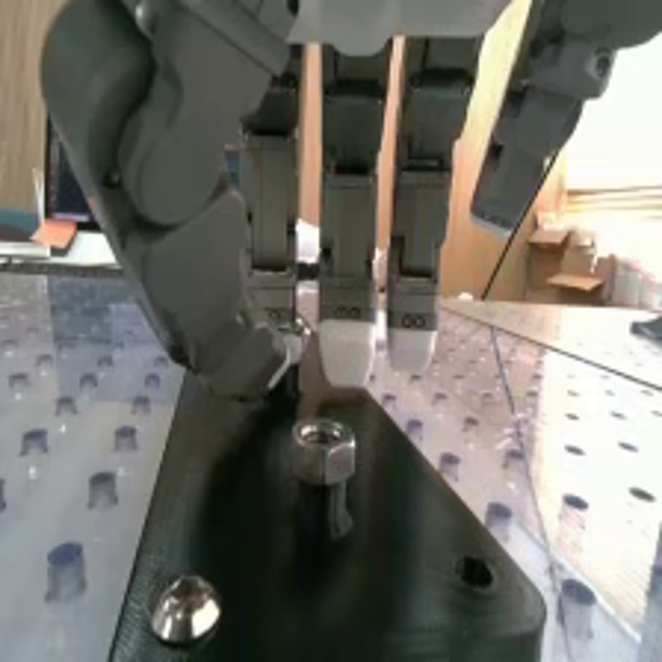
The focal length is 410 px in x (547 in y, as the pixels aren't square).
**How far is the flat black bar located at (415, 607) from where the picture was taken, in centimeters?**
6.6 centimeters

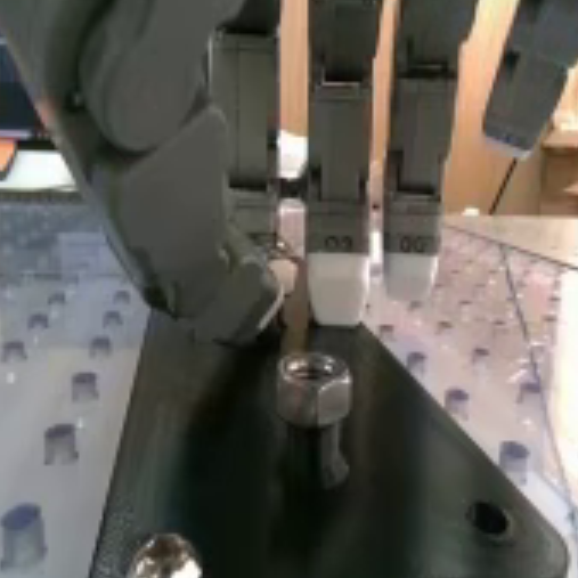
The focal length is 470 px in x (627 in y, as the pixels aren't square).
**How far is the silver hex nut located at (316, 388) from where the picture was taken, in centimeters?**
7.8 centimeters

